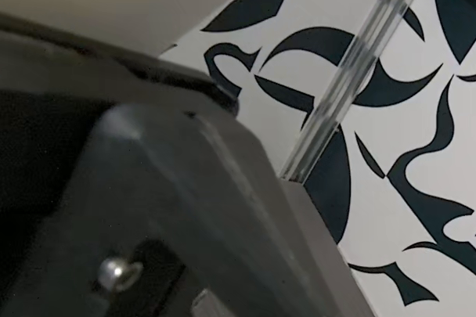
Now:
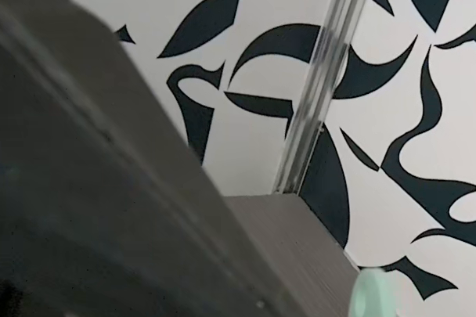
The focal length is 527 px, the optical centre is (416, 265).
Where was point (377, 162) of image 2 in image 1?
[384, 170]
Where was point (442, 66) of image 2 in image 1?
[460, 95]
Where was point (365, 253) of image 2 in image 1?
[357, 252]
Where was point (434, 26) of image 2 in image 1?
[459, 58]
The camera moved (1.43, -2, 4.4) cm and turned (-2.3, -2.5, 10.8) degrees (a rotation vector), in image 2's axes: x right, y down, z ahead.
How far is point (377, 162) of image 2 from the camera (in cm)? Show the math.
Same point in image 1: (384, 170)
Lens distortion: small, but non-square pixels can throw off triangulation
Depth: about 75.2 cm
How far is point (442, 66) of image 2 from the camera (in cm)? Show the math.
Same point in image 1: (460, 95)
Lens distortion: small, but non-square pixels can throw off triangulation
Depth: about 65.9 cm
